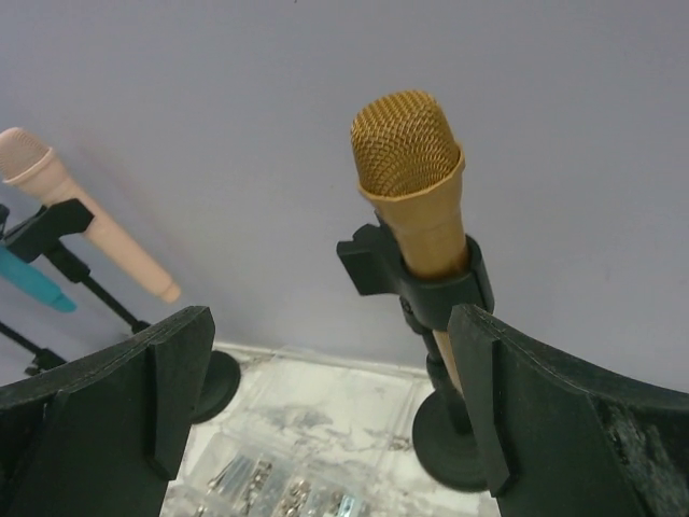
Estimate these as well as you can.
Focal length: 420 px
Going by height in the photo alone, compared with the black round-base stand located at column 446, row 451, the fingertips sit higher.
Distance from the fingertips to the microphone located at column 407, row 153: 7.2 cm.
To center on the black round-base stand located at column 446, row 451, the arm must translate right.
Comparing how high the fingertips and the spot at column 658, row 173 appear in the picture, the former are lower.
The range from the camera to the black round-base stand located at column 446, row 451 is 41.7 cm.
